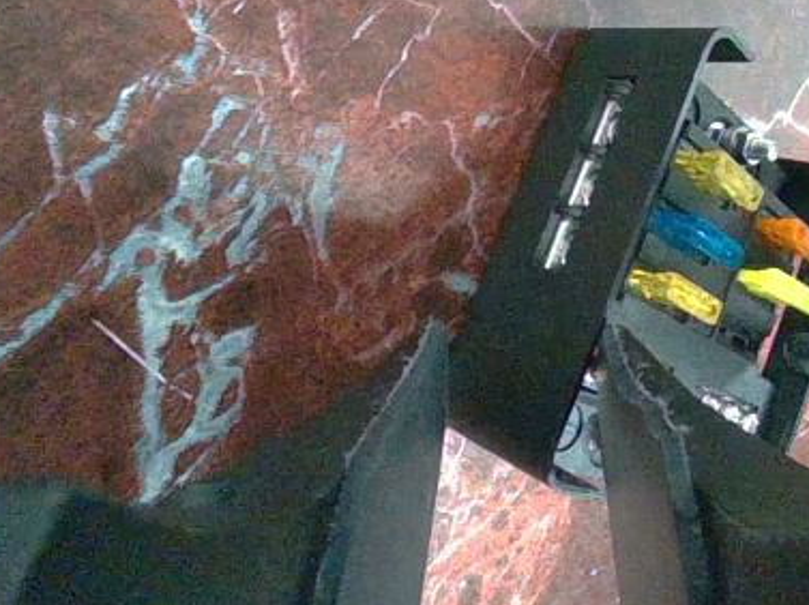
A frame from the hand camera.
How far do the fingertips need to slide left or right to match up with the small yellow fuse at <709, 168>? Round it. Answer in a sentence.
Seen from the wrist camera, the small yellow fuse at <709, 168> is offset from the fingertips by 4 centimeters right.
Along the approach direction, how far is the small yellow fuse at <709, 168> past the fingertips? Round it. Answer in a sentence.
The approach depth from the fingertips to the small yellow fuse at <709, 168> is about 3 centimeters.
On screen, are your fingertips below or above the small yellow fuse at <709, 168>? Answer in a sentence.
In the shot, the fingertips are below the small yellow fuse at <709, 168>.
